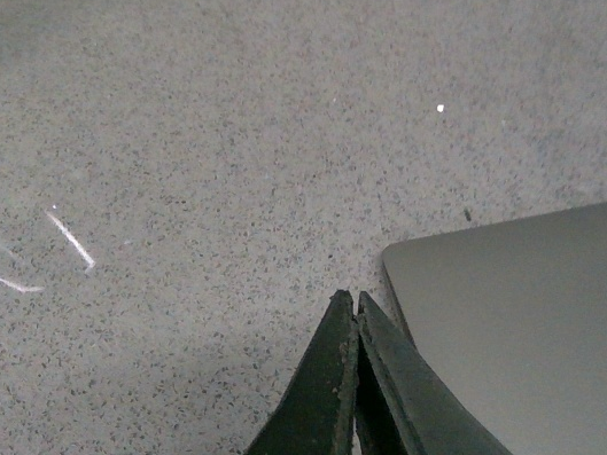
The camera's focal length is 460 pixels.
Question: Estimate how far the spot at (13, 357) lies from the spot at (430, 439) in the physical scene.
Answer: 26.8 cm

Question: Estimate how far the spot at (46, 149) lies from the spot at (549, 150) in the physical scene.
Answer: 35.8 cm

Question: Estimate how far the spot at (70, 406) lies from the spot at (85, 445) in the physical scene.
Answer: 2.2 cm

